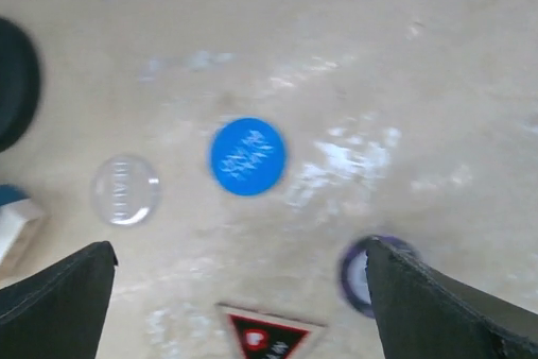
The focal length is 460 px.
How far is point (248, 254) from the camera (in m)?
0.299
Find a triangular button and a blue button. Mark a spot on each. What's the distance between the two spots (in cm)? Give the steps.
Triangular button: at (274, 340), depth: about 29.1 cm
Blue button: at (249, 147), depth: about 29.4 cm
Gap in the image plane: about 12.3 cm
Depth gap = 29.4 - 29.1 = 0.3 cm
Total distance = sqrt(gap in the image plane^2 + depth gap^2) = sqrt(12.3^2 + 0.3^2) = 12.3 cm
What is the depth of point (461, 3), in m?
0.264
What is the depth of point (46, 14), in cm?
34.8
